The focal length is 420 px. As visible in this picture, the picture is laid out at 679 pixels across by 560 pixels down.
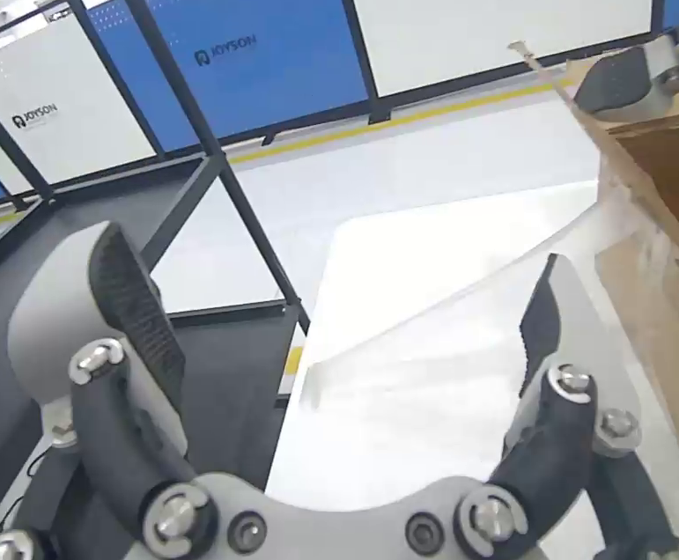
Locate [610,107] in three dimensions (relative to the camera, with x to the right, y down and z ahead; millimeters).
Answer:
(135, -85, 198)

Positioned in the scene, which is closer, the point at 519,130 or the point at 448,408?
the point at 448,408

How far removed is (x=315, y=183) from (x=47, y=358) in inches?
77.52

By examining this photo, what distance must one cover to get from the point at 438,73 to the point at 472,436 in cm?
226.3

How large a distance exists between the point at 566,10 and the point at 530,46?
23.5 cm

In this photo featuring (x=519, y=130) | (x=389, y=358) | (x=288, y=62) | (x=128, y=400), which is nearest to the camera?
(x=128, y=400)

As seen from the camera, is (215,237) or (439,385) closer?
(439,385)

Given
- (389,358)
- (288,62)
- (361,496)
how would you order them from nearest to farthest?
1. (361,496)
2. (389,358)
3. (288,62)

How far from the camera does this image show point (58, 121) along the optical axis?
7.940 feet

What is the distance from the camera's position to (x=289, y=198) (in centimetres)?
195.7

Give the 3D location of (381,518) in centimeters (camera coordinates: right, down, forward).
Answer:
(0.6, 3.3, 6.1)

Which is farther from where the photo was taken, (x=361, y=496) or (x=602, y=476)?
(x=361, y=496)

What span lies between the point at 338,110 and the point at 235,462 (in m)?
2.122

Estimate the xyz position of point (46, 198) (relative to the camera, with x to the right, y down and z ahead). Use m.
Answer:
(-0.509, -0.139, 0.697)

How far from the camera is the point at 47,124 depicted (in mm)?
2434

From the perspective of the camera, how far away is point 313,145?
2.332m

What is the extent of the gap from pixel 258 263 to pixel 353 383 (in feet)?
4.122

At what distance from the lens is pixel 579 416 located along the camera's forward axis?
8.0cm

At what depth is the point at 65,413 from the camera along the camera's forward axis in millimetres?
79

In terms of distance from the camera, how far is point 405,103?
7.573 feet

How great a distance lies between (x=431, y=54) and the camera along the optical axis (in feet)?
6.996

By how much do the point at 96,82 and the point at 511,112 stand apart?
7.533 feet

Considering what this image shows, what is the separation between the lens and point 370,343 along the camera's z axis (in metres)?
0.467
